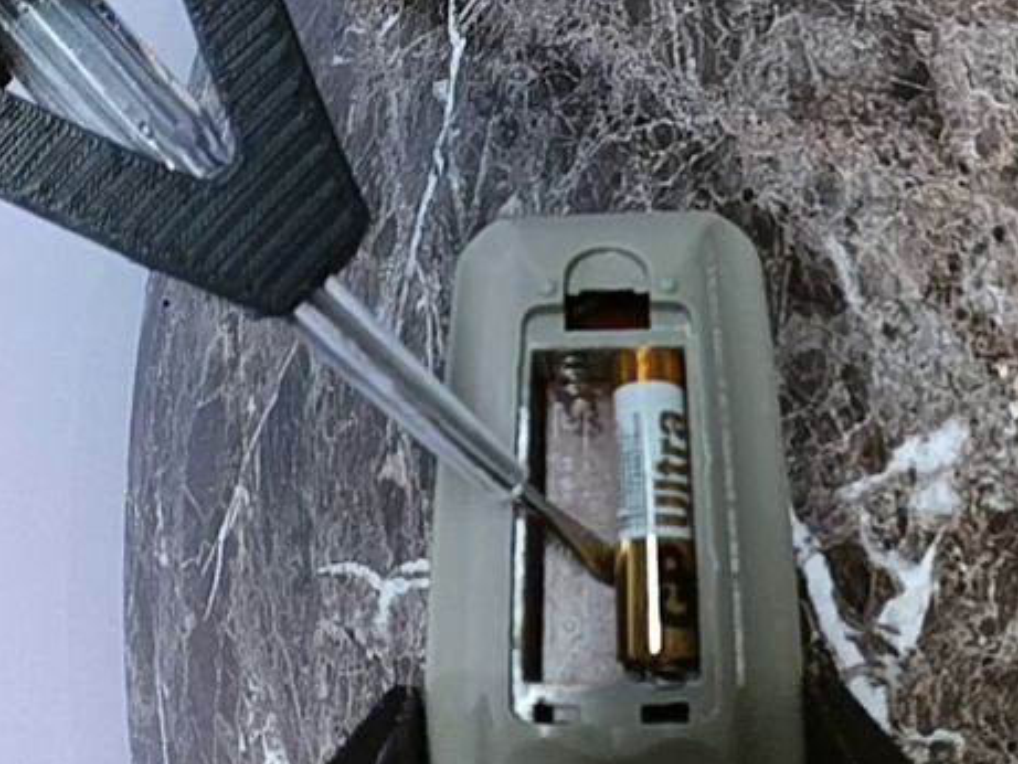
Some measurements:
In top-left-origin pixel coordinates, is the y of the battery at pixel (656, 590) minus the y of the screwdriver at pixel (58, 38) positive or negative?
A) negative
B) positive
B)
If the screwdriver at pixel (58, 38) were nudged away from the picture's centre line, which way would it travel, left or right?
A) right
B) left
B)
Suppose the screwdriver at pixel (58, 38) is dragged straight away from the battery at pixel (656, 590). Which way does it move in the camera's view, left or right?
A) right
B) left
B)
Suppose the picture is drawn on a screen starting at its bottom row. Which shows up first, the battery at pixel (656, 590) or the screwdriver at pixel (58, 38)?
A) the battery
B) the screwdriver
A)
